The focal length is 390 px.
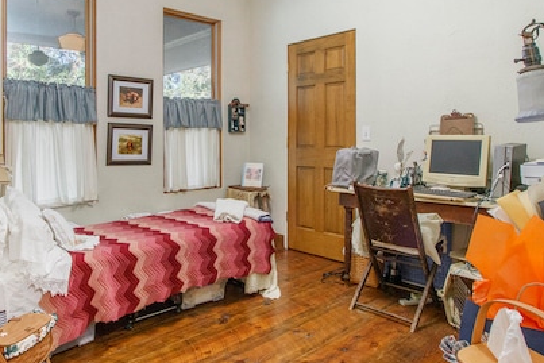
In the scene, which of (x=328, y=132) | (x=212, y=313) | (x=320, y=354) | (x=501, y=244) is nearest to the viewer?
(x=501, y=244)

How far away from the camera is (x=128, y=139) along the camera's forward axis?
3469 millimetres

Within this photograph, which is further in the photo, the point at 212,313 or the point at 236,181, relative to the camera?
the point at 236,181

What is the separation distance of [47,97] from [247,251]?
6.50 ft

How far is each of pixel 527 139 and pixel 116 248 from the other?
9.09ft

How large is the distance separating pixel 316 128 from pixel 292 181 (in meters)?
0.63

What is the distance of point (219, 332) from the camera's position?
2557 mm

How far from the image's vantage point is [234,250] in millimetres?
2930

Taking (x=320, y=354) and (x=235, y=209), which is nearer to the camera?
(x=320, y=354)

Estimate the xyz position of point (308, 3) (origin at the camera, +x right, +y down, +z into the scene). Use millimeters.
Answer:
(357, -1797, 3850)

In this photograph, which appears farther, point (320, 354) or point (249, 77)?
point (249, 77)

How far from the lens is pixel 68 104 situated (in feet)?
9.85

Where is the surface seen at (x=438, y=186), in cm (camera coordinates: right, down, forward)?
(115, 2, 296)

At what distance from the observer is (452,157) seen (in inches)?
116

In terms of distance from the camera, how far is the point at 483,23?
9.54ft

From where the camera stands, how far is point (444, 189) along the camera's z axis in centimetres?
284

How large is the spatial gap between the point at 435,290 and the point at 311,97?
2009 mm

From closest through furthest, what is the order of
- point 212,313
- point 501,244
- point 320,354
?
1. point 501,244
2. point 320,354
3. point 212,313

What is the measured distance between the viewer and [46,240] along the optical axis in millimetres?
1992

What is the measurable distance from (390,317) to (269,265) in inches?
35.1

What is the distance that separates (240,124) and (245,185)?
68cm

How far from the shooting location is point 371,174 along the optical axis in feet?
10.8

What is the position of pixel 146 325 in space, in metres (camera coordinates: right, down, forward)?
(-0.83, 0.93, 2.60)
